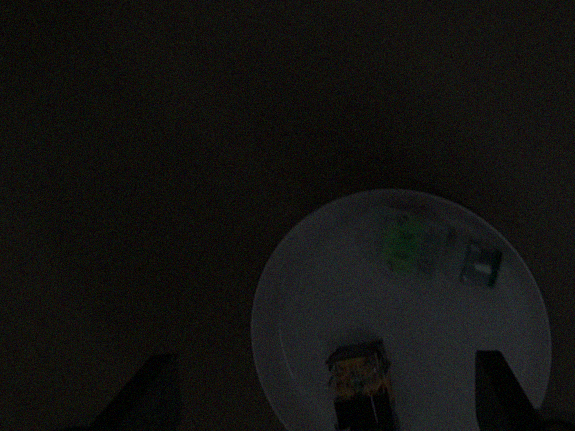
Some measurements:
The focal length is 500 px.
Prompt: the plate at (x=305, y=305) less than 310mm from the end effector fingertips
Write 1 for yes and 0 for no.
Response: 1

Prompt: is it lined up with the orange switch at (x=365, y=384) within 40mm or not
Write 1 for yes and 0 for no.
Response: 0

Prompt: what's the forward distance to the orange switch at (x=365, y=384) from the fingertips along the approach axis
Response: 129mm along the approach axis.

